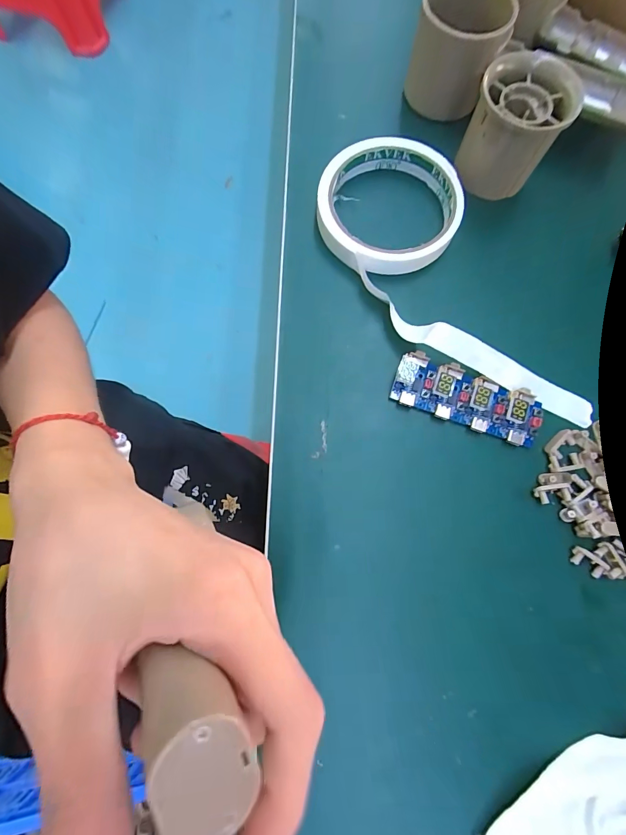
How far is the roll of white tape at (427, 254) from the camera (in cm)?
22.8
